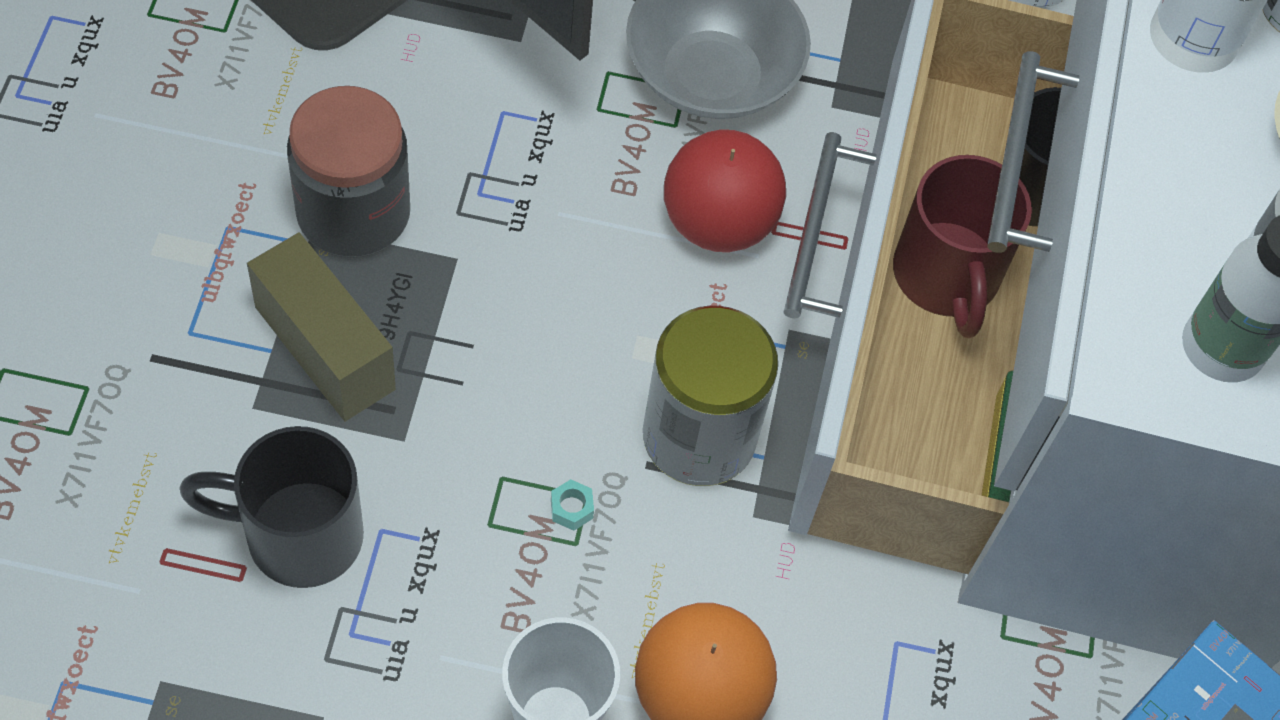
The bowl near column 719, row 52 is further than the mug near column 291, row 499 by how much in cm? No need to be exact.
19
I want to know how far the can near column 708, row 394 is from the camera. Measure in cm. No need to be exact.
117
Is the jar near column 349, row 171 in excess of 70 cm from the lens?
yep
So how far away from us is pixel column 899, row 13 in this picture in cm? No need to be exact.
145
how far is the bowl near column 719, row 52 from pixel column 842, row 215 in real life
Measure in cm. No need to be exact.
16
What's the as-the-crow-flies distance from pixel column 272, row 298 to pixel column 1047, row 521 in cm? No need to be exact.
49
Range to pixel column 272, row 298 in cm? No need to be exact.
124
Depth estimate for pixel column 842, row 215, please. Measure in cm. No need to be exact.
137
